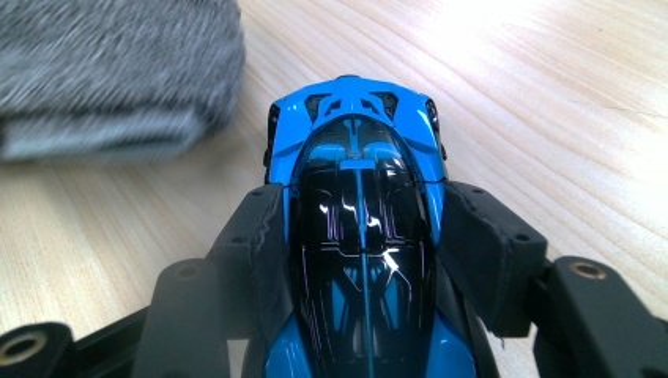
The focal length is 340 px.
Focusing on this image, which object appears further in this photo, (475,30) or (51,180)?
(475,30)

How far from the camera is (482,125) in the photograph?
0.158 meters

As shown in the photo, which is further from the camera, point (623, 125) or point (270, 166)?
point (623, 125)

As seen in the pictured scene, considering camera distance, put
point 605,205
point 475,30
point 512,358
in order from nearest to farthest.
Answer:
point 512,358 → point 605,205 → point 475,30

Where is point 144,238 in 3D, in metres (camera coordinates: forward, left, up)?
(0.138, 0.077, -0.020)

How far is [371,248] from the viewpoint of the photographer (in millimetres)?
96

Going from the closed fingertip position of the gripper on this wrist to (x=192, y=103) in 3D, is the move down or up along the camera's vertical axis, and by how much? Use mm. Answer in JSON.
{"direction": "up", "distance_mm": 38}

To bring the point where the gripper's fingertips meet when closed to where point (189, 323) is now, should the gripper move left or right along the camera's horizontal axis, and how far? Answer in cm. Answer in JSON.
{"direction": "left", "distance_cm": 3.1}

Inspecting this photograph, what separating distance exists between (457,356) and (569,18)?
205 millimetres

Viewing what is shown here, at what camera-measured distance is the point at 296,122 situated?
13.1 cm

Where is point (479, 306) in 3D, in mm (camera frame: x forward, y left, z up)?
(74, -32, -26)

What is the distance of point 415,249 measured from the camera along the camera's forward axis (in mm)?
85

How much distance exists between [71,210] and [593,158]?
0.225 metres

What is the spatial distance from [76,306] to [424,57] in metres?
0.192

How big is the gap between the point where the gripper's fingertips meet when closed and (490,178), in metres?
0.066

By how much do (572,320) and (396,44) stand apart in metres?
0.168

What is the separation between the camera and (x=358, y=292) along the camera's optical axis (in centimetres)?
9.2

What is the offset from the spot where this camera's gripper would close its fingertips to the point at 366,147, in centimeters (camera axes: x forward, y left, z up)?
(1.2, -0.3, 2.2)

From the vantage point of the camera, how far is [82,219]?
0.144m

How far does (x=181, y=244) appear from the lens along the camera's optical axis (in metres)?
0.136

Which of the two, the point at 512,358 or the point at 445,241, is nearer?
the point at 445,241

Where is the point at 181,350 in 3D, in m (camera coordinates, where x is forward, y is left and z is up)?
(0.048, 0.021, -0.023)

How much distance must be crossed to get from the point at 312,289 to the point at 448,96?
0.123m

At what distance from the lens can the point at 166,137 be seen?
0.125 meters

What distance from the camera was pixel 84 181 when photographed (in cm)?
15.4

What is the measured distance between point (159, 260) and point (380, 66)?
139 mm

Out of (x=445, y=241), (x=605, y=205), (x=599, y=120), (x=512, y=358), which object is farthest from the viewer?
(x=599, y=120)
